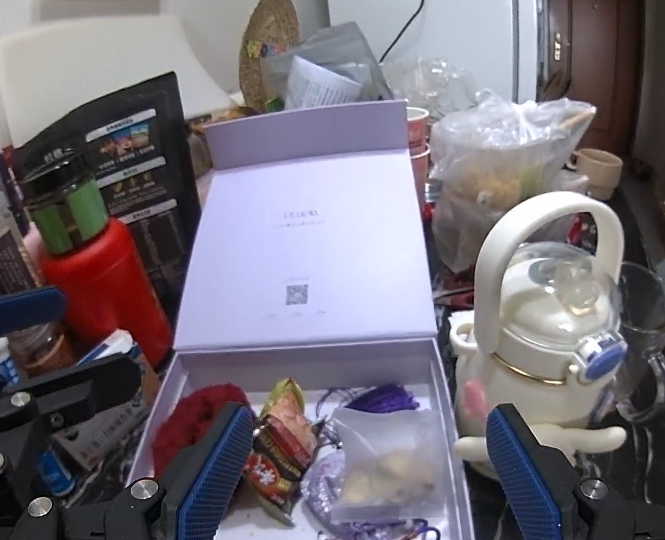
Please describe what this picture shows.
The picture shows a cluttered tabletop on which an open box of small items stands among bottles, bags, cups and a cream-coloured kettle-like vessel, with gripper jaws visible in the foreground.

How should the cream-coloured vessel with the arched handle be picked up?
By its top handle, kept upright.

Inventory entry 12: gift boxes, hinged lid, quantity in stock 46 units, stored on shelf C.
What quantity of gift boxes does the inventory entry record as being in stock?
46 units.

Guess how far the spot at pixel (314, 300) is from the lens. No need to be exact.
33 centimeters

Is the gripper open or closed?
It is open.

